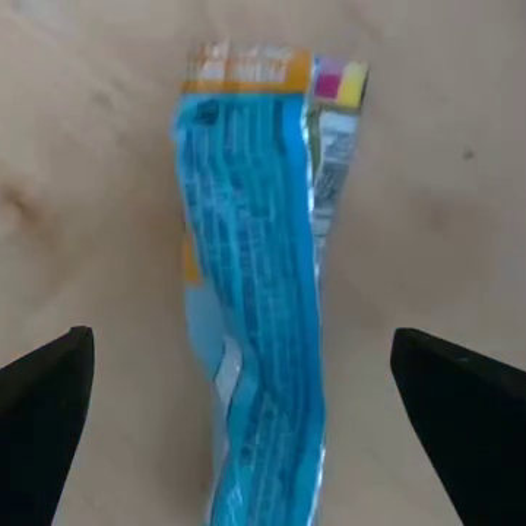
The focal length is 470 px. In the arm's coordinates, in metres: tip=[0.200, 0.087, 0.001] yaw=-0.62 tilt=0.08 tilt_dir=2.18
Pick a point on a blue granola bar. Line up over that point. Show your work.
Blue granola bar: pixel (256, 320)
Spot straight below the gripper: (246, 346)
Offset right in the image ≈ 0.002 m
Offset up in the image ≈ 0.011 m
Image right, in the arm's axes = (cos(yaw), sin(yaw)) = (cos(-0.62), sin(-0.62)) = (0.814, -0.581)
Image up, in the arm's axes = (-sin(yaw), cos(yaw)) = (0.581, 0.814)
Move = offset right * image right + offset up * image up = 0.002 * (0.814, -0.581) + 0.011 * (0.581, 0.814) = (0.008, 0.008) m
Goal = tip + move = (0.200, 0.087) + (0.008, 0.008) = (0.208, 0.095) m
Length of the move = sqrt(0.008^2 + 0.008^2) = 0.011 m
Lined up before the move (within 0.02 m)? 0.011 < 0.02, so yes
